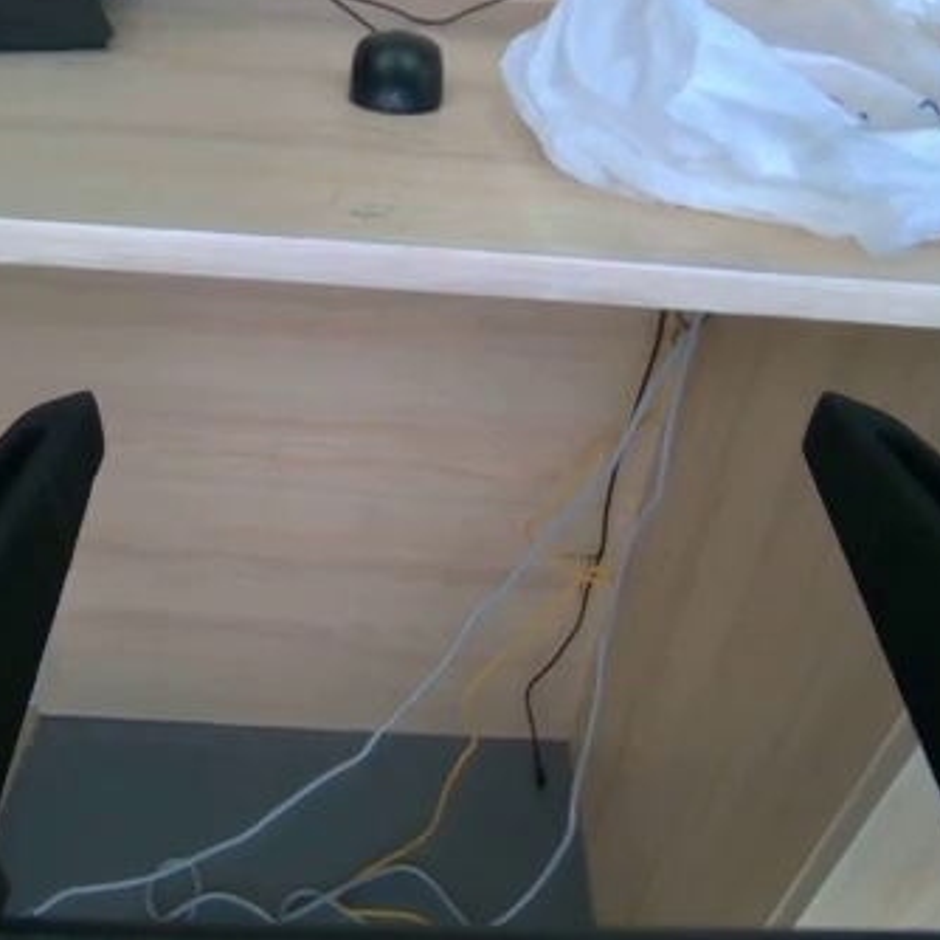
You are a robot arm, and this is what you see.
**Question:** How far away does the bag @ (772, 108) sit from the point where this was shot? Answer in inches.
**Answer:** roughly 13 inches

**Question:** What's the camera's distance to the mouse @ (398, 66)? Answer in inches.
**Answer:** roughly 19 inches

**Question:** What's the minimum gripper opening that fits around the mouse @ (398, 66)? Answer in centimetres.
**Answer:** roughly 5 centimetres

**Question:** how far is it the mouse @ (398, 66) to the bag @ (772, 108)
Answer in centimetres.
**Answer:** roughly 23 centimetres

